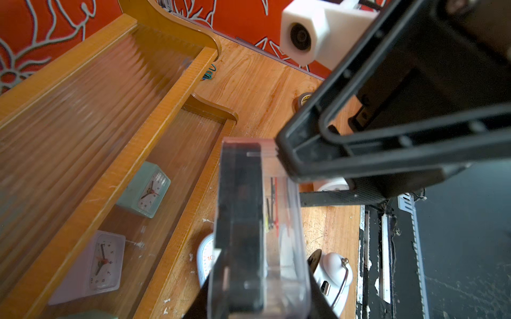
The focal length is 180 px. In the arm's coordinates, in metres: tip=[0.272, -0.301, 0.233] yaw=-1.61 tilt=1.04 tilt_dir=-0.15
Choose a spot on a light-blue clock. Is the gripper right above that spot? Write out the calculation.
Light-blue clock: at (144, 193)
Spot straight below the gripper: (232, 268)
Error right in the picture ≈ -0.126 m
Error up in the picture ≈ 0.077 m
Picture right, in the arm's axes = (cos(yaw), sin(yaw)) = (cos(-1.61), sin(-1.61)) = (-0.039, -0.999)
Picture up, in the arm's axes = (-sin(yaw), cos(yaw)) = (0.999, -0.039)
Move = error right × picture right + error up × picture up = -0.126 × (-0.039, -0.999) + 0.077 × (0.999, -0.039) = (0.082, 0.123) m
Target = tip + move = (0.272, -0.301) + (0.082, 0.123) = (0.354, -0.178) m
Distance to move = √(0.082² + 0.123²) = 0.148 m
Lined up (within 0.02 m)? 0.148 ≥ 0.02, so no
